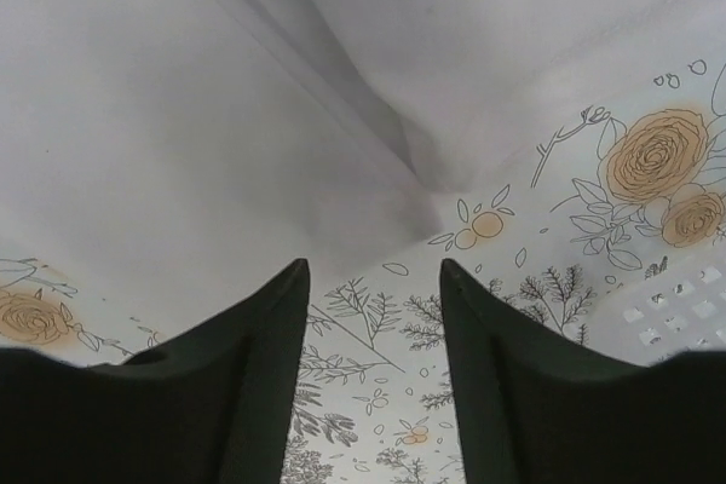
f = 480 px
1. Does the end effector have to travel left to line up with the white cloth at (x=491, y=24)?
No.
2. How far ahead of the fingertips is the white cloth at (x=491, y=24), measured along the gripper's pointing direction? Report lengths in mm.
48 millimeters.
